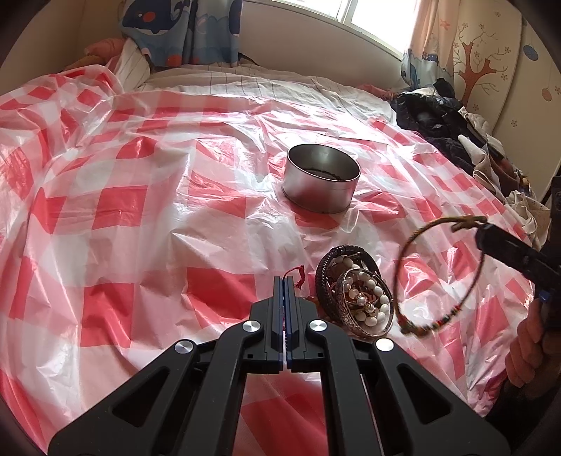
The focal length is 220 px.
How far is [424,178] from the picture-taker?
0.344m

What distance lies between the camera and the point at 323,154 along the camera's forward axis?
298 millimetres

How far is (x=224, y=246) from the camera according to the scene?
0.559 feet

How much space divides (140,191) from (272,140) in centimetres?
23.9

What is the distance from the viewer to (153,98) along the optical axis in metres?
0.372

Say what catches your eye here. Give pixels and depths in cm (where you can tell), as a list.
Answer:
- round metal tin (322, 178)
- thin brown cord bracelet (438, 274)
- red-and-white checked plastic sheet (140, 210): 17.4 cm
- window (379, 17)
- whale-print curtain (175, 27)

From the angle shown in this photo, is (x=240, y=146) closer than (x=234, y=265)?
No

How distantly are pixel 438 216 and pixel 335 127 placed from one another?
34.4 centimetres

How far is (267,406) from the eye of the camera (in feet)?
0.295

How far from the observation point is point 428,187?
0.326m

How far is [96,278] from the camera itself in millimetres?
127

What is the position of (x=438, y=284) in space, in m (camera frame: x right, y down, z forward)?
(0.184, 0.065, 0.194)

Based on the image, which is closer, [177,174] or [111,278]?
[111,278]

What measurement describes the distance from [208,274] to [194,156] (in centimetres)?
14.4

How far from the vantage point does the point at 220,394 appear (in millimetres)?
44

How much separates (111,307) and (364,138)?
1.861ft

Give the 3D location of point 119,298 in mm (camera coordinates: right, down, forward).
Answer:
(-120, 53, 124)

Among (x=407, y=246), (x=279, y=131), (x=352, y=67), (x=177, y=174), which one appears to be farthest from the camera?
(x=352, y=67)
